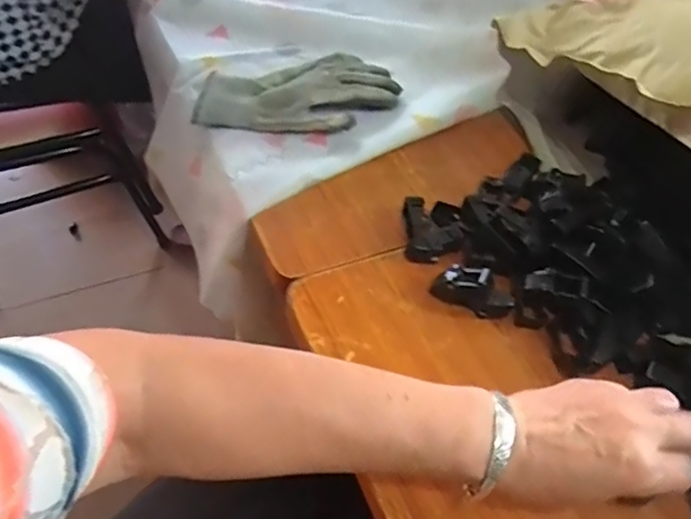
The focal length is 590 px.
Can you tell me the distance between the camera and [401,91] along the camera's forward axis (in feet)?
2.118

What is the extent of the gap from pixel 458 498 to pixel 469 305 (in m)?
0.154

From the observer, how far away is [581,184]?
22.07 inches

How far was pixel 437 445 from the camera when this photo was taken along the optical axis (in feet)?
1.109

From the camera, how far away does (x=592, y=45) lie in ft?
1.936

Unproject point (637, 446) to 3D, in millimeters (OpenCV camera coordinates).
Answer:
(169, 108, 340)

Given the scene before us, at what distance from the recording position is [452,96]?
25.62 inches

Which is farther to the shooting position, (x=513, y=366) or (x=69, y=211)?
(x=69, y=211)

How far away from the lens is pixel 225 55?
66.3 centimetres

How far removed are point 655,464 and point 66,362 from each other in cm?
32.7

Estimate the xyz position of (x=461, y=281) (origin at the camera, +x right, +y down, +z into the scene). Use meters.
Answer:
(0.094, 0.018, 0.476)

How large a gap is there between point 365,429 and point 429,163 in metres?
0.336

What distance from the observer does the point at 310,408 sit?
0.327 metres

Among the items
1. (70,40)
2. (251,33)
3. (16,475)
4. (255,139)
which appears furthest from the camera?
(70,40)

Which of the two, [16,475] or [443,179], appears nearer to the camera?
[16,475]

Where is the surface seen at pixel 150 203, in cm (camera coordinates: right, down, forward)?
(-38.4, -10.9, 115.1)

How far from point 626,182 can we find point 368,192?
0.259m

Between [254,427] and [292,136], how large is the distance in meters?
0.344

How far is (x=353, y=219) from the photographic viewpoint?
1.751 ft

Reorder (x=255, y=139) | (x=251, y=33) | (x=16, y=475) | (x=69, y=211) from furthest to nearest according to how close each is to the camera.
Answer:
1. (x=69, y=211)
2. (x=251, y=33)
3. (x=255, y=139)
4. (x=16, y=475)

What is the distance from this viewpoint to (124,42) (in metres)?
0.884

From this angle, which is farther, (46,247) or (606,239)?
(46,247)

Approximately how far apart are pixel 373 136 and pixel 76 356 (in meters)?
0.393
